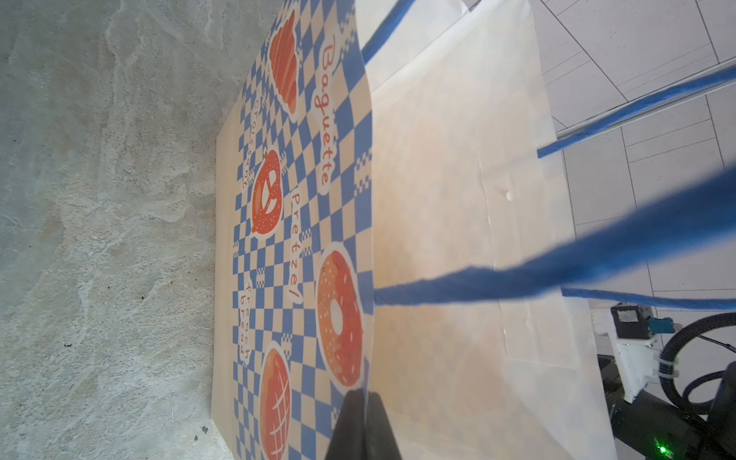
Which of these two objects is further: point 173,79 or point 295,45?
point 173,79

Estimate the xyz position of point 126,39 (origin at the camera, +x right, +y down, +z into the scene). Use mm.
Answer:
(-243, -179, 290)

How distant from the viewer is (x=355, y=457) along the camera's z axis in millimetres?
64

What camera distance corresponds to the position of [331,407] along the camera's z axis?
4.02 inches

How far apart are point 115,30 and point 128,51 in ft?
0.066

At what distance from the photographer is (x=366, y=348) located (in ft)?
0.286

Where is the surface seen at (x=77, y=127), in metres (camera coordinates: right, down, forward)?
(-0.259, -0.085, 0.258)

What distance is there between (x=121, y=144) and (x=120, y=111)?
0.103 feet

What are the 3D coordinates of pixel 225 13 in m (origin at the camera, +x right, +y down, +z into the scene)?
(-0.175, -0.247, 0.355)

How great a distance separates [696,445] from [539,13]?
568mm

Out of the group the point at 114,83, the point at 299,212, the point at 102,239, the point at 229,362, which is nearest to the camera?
the point at 299,212

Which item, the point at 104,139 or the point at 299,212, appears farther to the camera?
the point at 104,139

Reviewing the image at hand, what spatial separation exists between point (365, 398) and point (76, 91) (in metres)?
0.356

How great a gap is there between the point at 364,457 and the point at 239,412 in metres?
0.180

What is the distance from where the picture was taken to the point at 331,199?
11.0 centimetres

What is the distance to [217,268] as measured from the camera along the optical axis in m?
0.296

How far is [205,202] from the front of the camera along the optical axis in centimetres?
31.0

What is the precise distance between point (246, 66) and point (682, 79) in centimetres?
82.7

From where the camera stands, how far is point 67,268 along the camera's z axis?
0.241m

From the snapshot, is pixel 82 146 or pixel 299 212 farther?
pixel 82 146

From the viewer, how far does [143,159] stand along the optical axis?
11.16 inches

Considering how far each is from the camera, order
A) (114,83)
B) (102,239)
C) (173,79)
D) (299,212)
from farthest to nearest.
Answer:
(173,79)
(114,83)
(102,239)
(299,212)

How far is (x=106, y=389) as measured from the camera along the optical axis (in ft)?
0.802
